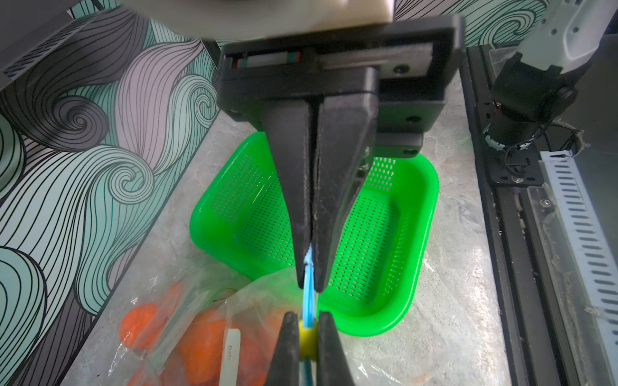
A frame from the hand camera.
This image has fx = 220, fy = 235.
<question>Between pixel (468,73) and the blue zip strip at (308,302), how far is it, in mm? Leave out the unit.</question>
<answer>659</answer>
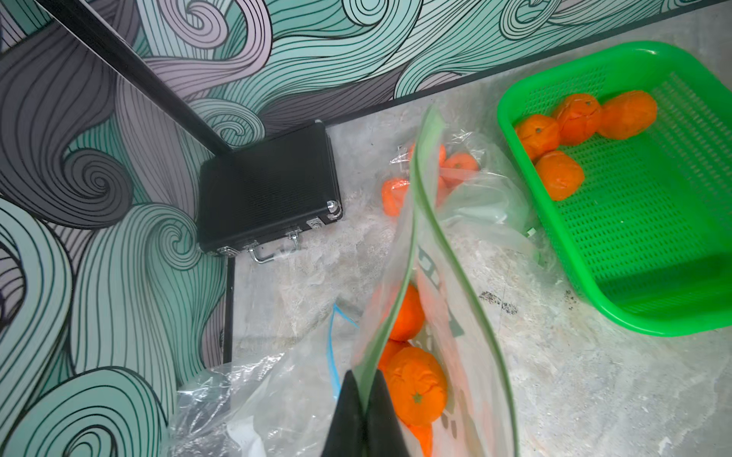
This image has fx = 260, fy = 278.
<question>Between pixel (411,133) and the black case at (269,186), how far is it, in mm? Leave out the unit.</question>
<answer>319</answer>
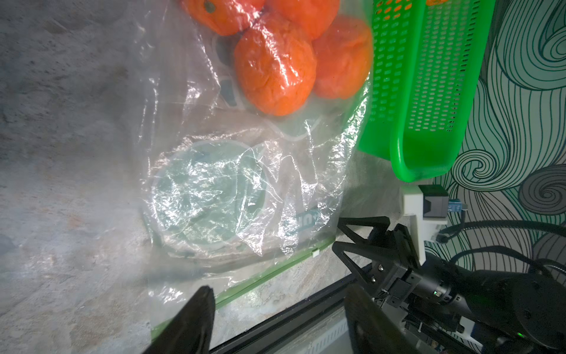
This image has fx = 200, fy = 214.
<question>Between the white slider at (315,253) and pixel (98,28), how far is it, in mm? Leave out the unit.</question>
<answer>322</answer>
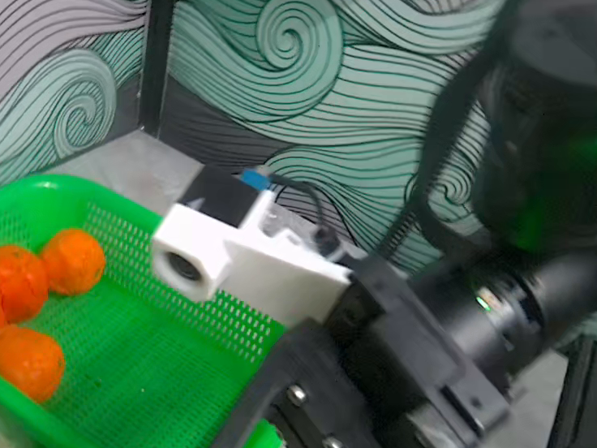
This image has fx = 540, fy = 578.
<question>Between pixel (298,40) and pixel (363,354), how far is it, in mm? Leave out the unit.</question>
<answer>708</answer>
